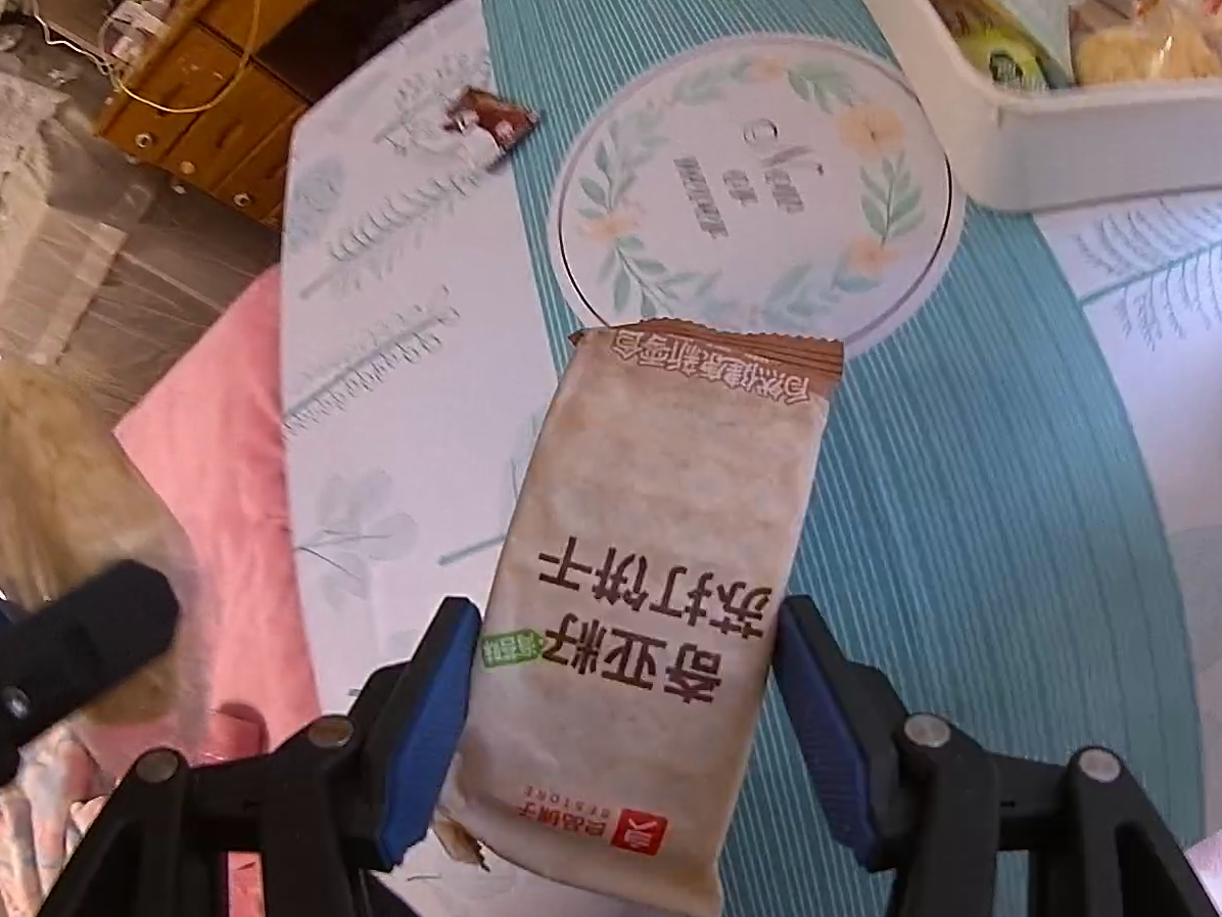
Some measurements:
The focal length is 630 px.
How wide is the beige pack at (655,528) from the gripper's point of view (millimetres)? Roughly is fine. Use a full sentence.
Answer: For the beige pack at (655,528), the width is 52 mm.
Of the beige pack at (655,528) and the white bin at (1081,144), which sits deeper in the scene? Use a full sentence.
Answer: Given the beige pack at (655,528) and the white bin at (1081,144), the farther one from the lens is the white bin.
